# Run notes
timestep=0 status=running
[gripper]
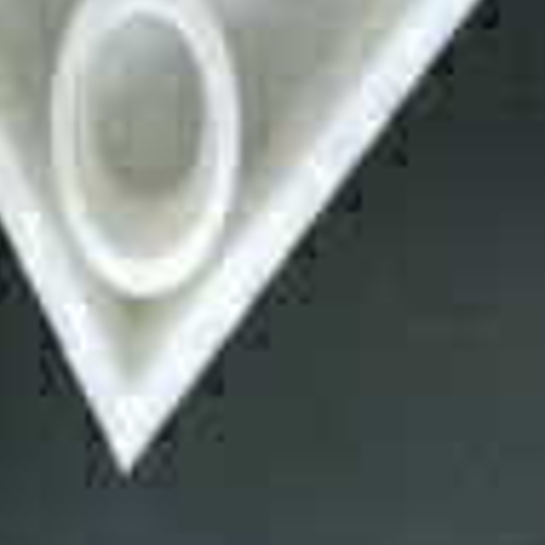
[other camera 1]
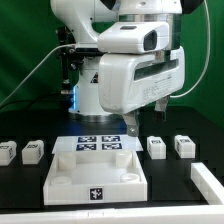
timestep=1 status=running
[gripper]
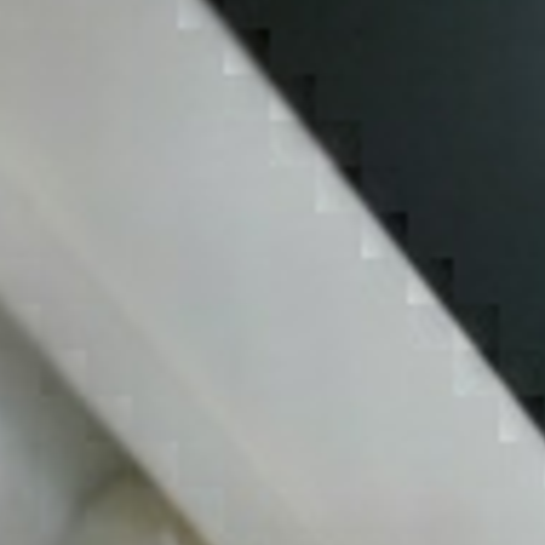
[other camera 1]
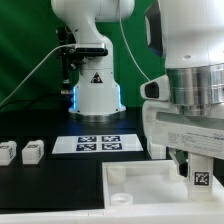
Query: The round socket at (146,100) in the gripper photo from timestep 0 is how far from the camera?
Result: approximately 17.8 cm
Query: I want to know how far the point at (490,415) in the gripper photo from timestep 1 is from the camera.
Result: approximately 10.6 cm
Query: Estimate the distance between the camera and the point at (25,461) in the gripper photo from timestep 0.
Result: approximately 18.6 cm
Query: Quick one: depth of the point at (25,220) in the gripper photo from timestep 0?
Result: approximately 15.1 cm
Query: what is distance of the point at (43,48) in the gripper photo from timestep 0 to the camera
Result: approximately 17.4 cm
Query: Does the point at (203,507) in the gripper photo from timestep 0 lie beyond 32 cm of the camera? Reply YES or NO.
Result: NO
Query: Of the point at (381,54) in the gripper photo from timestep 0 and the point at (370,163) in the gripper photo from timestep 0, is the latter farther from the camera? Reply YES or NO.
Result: YES
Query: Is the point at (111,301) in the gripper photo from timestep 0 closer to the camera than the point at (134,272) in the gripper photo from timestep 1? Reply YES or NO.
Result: NO
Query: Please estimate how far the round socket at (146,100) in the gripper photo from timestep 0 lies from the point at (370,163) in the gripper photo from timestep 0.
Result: approximately 4.6 cm
